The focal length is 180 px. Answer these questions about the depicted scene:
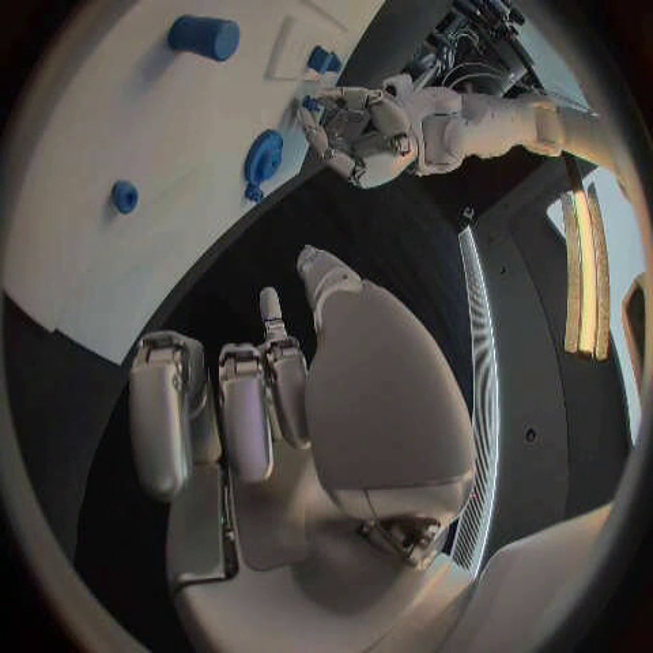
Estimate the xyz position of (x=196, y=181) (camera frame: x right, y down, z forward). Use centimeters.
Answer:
(-11.2, -10.4, 12.2)

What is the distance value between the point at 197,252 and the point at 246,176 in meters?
0.095

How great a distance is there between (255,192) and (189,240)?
0.098m

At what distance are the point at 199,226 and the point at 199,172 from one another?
0.057 meters

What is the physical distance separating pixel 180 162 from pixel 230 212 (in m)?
0.117

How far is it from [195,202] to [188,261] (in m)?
0.065

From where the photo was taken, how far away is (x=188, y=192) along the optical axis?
0.397 ft

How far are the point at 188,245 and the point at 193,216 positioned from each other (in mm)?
29

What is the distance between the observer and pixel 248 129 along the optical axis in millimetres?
134

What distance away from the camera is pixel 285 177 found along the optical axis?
29.2 centimetres

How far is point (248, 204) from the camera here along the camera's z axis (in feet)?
0.774

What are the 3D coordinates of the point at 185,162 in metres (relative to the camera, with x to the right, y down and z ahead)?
(-0.107, -0.103, 0.098)

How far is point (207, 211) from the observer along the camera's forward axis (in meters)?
0.163

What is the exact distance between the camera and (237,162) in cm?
15.6

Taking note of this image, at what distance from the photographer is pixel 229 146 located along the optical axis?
129 millimetres

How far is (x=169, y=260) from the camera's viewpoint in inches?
5.70

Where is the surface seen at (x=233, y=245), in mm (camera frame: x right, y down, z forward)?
(-151, -111, 280)

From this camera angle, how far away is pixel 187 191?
0.119 m
